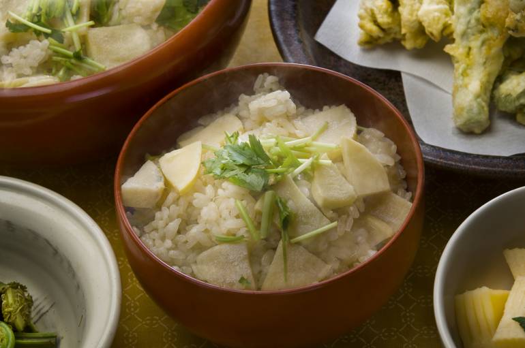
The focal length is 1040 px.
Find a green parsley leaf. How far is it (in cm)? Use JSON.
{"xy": [241, 163], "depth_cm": 40.6}
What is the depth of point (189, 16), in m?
0.476
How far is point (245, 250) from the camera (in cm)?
39.7
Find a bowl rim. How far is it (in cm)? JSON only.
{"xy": [282, 291], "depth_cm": 37.7}
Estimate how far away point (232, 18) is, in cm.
47.9
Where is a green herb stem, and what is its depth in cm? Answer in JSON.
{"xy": [72, 56], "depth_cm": 45.1}
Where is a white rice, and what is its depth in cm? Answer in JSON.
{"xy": [219, 197], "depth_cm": 41.2}
